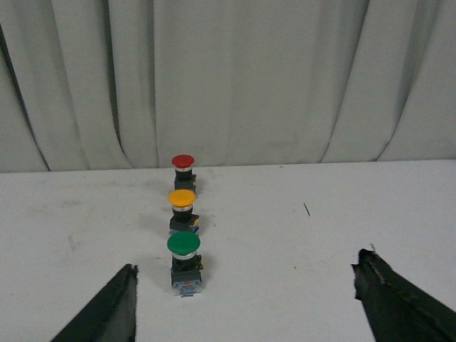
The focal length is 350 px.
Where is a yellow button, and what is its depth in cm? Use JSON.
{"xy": [181, 197], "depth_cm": 49.0}
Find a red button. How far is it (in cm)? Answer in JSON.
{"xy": [181, 161], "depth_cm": 57.9}
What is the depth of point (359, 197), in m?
0.606
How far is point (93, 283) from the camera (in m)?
0.453
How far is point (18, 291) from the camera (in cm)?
44.6
